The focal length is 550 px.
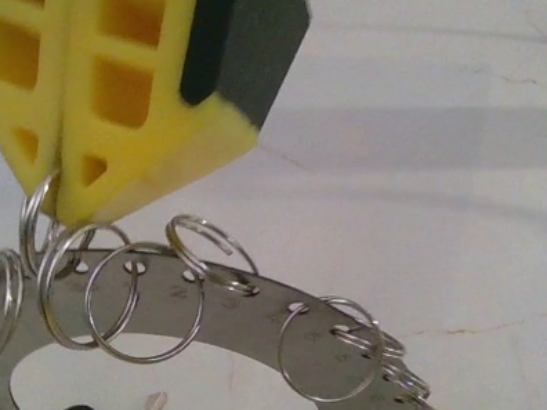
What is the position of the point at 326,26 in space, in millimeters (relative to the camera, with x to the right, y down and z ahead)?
(49, -163, 506)

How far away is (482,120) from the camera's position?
14.68 inches

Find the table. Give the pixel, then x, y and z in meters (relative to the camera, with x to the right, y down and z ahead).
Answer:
[521,184], at (0.150, -0.012, 0.321)

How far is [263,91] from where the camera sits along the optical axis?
10.5 centimetres

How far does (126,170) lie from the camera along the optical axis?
90mm

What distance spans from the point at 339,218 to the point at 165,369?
12.9cm

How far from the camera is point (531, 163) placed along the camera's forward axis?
334 millimetres

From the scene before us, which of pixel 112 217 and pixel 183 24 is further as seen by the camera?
pixel 112 217

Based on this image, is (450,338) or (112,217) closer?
(112,217)

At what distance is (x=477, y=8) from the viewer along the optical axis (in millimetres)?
504

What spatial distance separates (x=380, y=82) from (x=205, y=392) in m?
0.28

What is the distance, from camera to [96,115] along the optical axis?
0.292ft

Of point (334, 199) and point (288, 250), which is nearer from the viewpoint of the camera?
point (288, 250)

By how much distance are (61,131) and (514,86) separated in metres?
0.38

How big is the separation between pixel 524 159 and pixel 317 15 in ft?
0.87

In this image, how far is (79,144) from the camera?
91 millimetres

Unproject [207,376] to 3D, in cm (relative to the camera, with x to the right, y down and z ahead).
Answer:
(-3.0, 7.9, 24.9)

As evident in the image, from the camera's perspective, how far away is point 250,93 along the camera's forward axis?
0.10 m

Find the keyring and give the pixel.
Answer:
(252, 308)
